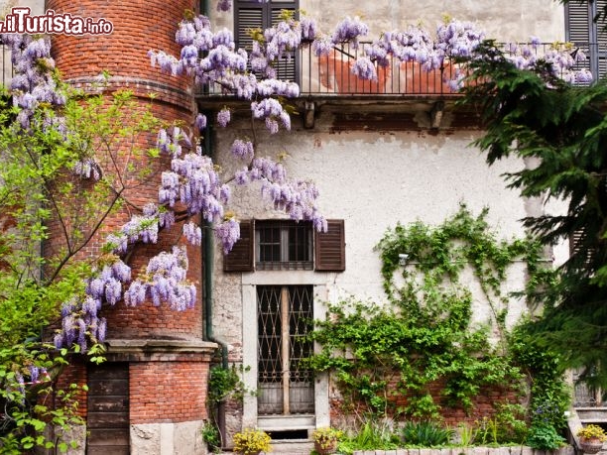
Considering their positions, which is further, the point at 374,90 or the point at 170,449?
the point at 374,90

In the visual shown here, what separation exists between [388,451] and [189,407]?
278 cm

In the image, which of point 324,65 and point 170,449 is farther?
point 324,65

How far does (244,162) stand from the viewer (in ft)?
48.2

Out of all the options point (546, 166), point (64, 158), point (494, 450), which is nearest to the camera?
point (546, 166)

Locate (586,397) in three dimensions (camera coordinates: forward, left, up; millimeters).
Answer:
(14847, -4288, -2569)

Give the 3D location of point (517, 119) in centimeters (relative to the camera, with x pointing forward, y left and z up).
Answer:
(795, -173, 88)

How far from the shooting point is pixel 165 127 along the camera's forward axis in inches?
523

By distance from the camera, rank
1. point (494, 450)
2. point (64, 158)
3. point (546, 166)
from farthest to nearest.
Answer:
point (494, 450), point (64, 158), point (546, 166)

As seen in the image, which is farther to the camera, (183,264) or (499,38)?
(499,38)

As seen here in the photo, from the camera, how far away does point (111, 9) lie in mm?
13346

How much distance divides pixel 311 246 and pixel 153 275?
9.74ft

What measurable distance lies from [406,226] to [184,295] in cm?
381

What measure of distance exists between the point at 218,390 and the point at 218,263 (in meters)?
1.86

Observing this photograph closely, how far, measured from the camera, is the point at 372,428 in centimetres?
1413

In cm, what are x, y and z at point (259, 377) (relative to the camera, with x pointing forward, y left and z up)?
(1445, 65, -219)

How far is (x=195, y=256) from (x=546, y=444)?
5.59 meters

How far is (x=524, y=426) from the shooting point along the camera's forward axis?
14.2 metres

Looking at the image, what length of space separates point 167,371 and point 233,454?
1.64m

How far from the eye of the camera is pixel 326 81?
15183 millimetres

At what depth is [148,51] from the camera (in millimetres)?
13478

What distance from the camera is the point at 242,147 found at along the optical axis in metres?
14.2

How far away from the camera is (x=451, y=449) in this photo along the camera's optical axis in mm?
13621
